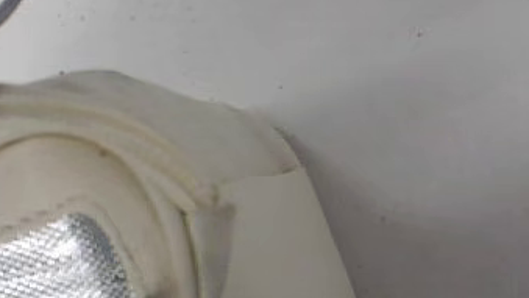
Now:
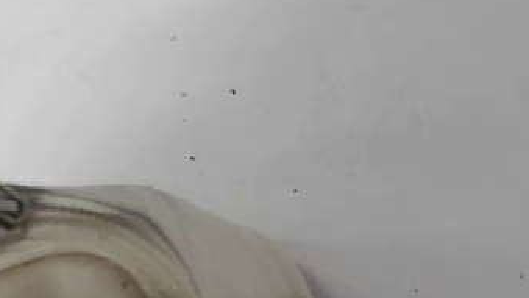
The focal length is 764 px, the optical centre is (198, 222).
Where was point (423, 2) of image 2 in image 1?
out of view
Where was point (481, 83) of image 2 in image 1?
out of view
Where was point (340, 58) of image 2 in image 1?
out of view
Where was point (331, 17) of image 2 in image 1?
out of view
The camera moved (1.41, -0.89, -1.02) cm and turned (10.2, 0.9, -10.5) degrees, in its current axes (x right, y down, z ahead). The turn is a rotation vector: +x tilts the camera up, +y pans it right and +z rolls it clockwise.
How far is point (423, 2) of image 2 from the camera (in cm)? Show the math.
In image 1: out of view, so can't triangulate
Depth by eye ≈ 25.8 cm
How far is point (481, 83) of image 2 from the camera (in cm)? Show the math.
In image 1: out of view, so can't triangulate
Depth by eye ≈ 25.0 cm
